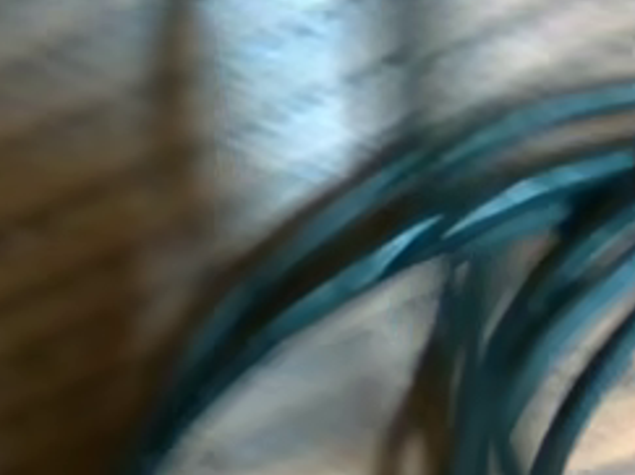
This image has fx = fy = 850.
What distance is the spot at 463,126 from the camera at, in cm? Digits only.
10.1
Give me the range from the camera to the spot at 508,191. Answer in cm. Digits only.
10.3
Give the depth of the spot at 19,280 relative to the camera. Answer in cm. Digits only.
8.9
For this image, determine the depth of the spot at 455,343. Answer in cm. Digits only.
10.4
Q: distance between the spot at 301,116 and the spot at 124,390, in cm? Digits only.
3.6
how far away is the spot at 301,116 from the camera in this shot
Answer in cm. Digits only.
9.5
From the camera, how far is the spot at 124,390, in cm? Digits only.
9.4
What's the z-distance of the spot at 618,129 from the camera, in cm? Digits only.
10.6
